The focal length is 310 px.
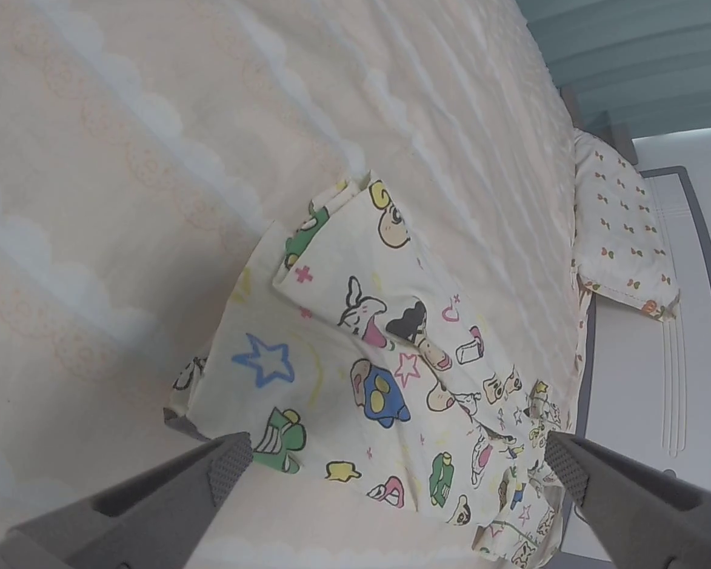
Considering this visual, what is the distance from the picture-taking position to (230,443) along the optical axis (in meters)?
0.083

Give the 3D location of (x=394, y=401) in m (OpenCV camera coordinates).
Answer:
(0.023, 0.070, 0.181)

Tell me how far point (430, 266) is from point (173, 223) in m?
0.163

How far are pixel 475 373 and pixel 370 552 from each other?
166 mm

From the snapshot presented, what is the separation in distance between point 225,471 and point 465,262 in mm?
261

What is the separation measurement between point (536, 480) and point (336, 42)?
55.4cm

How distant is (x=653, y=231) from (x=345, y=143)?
1114 mm

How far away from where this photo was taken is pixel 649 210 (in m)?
0.794

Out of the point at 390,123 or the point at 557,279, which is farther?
the point at 557,279

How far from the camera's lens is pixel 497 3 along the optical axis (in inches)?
20.47

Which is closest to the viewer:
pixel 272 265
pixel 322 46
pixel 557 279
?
pixel 272 265

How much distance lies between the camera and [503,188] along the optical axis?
0.378 m

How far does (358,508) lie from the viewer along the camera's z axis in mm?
181

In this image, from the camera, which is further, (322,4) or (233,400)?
(322,4)

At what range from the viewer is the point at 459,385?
23.0 centimetres

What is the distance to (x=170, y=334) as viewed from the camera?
4.86 inches

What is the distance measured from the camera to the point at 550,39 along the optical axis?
960 mm

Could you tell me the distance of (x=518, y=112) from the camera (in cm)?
46.8

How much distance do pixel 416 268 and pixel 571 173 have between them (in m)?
0.916

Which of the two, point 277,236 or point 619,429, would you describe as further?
point 619,429

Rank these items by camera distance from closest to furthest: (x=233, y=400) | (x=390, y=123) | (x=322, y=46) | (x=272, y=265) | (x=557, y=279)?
(x=233, y=400)
(x=272, y=265)
(x=322, y=46)
(x=390, y=123)
(x=557, y=279)

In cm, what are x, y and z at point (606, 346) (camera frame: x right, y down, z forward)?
(75.4, 19.3, 76.0)

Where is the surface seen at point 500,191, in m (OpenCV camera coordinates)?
(0.186, -0.122, 0.370)
